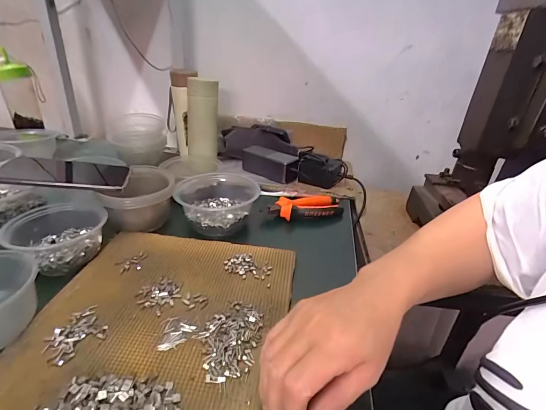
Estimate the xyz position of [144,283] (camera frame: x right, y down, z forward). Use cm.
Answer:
(-15.7, 9.5, 37.8)

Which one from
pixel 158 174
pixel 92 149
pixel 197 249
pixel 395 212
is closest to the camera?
pixel 197 249

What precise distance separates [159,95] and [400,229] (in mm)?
702

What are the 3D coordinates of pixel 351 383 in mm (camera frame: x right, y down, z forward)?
(57, 130, 225)

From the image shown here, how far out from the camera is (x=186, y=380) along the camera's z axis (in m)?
0.28

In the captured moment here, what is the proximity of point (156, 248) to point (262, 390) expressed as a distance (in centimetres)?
26.8

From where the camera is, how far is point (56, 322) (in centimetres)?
32.1

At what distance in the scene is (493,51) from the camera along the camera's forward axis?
42.8 centimetres

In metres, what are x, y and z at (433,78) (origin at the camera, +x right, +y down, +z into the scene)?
(0.354, -0.279, 0.681)

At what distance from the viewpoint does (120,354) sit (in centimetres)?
29.6

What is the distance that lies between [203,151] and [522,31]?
553mm

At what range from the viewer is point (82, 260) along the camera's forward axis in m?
0.40

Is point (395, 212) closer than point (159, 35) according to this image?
Yes

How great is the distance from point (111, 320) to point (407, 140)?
0.74 m

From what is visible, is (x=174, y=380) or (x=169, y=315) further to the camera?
(x=169, y=315)

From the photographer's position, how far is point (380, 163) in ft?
2.62

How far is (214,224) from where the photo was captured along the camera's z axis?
47.3cm

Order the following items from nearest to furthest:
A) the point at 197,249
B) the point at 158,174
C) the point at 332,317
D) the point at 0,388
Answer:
the point at 332,317, the point at 0,388, the point at 197,249, the point at 158,174

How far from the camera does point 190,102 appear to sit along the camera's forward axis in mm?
645

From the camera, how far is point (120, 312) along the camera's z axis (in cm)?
33.8

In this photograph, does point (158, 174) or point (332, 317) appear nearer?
point (332, 317)

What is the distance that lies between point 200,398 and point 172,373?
3.6 cm

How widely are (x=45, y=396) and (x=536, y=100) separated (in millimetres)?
600
